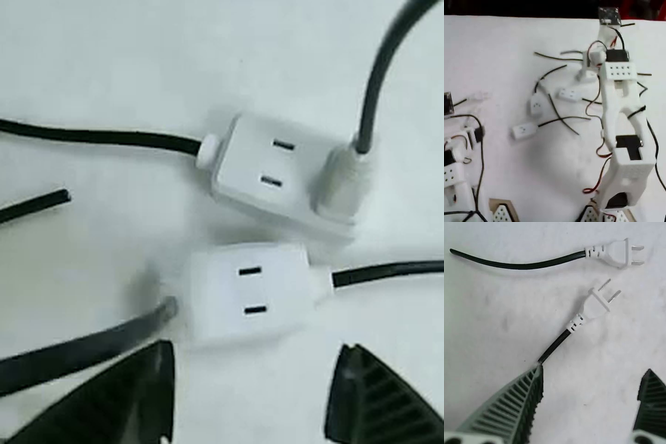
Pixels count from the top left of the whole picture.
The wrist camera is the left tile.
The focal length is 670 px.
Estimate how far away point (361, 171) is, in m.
0.177
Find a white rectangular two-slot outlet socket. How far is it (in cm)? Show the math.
Position in the image: (249, 293)
Opposite edges: (182, 300), (332, 280)
Apparent span = √((332 - 182)² + (300 - 280)²) = 151 px
Physical span ≈ 4.9 cm
Distance = focal length · physical span / apparent span = 670 · 4.9 / 151 = 21.7 cm
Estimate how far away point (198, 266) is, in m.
0.201
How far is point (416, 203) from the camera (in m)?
0.220
